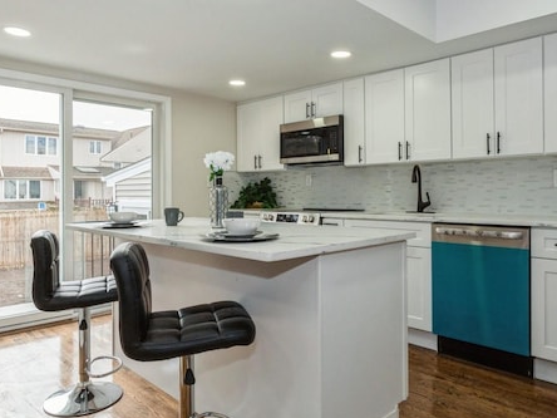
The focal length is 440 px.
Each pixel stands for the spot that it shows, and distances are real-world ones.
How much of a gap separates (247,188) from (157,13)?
107 inches

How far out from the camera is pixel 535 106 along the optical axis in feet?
9.05

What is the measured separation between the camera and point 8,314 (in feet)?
12.3

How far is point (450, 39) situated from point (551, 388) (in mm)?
2272

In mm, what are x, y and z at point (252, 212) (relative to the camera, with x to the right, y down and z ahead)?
(-266, 40, 4652)

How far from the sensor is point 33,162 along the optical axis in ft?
12.7

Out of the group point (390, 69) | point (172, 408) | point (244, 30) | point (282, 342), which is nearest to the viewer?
point (282, 342)

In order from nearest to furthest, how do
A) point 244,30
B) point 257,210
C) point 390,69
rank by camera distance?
point 244,30 < point 390,69 < point 257,210

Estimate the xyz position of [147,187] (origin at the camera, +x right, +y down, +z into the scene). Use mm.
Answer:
(-1339, -220, 4572)

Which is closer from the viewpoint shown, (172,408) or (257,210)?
(172,408)

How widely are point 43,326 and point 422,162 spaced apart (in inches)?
137

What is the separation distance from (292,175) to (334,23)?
2391 millimetres

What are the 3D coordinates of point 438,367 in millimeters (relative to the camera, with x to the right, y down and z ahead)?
(1051, 1036, 2796)

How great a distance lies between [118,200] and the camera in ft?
14.5

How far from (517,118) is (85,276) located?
383 centimetres

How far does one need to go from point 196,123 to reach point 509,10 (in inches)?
126

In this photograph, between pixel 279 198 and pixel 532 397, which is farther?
pixel 279 198

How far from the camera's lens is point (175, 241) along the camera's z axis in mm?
1769

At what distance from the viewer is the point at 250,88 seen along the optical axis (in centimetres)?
442

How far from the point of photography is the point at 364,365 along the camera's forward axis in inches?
71.6

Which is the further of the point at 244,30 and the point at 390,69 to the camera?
the point at 390,69

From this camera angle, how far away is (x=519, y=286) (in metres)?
2.57

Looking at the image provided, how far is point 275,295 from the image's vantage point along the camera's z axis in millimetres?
1782
